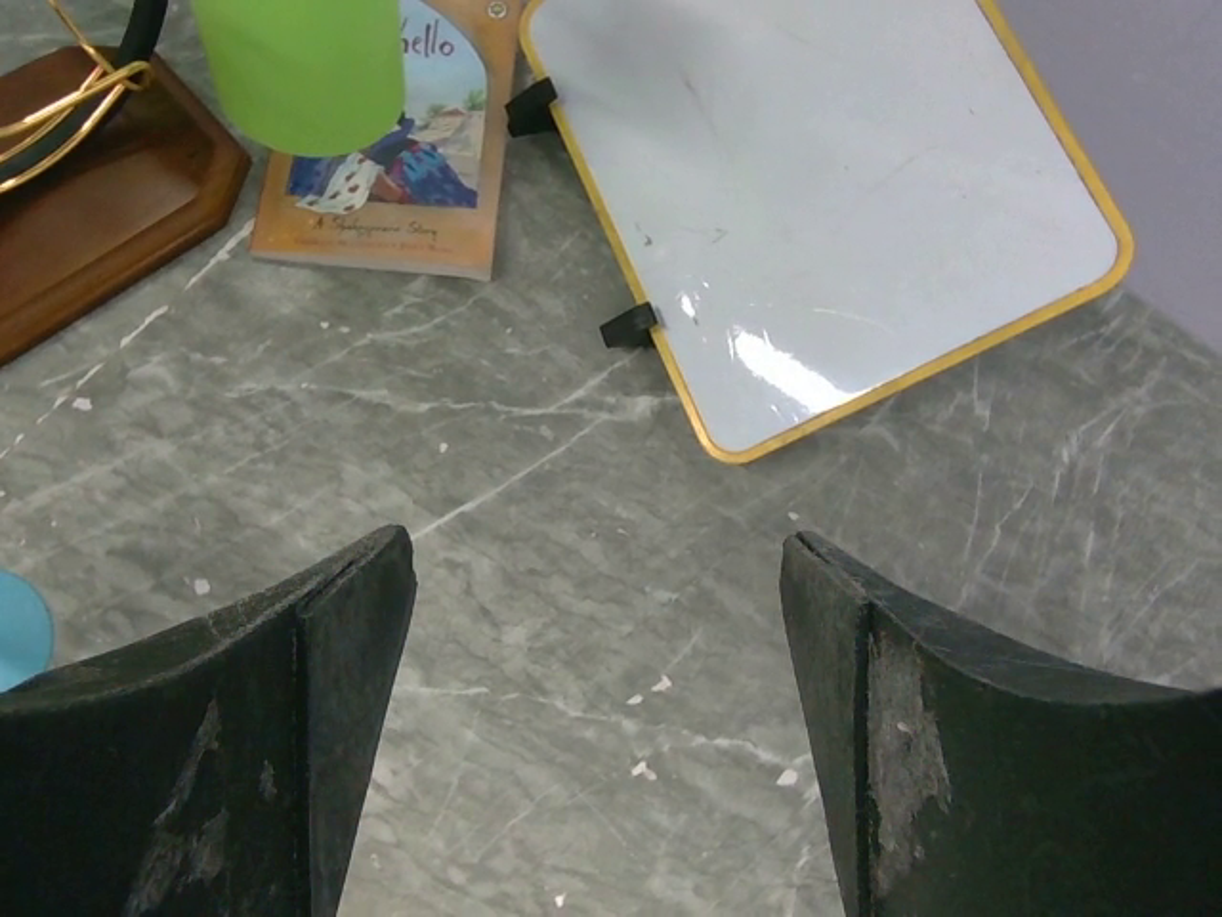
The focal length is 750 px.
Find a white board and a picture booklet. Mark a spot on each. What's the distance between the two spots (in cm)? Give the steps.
White board: at (841, 211), depth ≈ 36.6 cm
Picture booklet: at (392, 165), depth ≈ 42.4 cm
Difference in the image plane ≈ 24.2 cm
Depth difference = 42.4 - 36.6 = 5.8 cm
Straight-line distance = √(difference in the image plane² + depth difference²) = √(24.2² + 5.8²) = 24.9 cm
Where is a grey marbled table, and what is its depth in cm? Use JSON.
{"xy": [573, 631], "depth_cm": 37.6}
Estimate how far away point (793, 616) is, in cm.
14.1
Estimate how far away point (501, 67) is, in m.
0.450
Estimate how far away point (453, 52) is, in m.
0.450
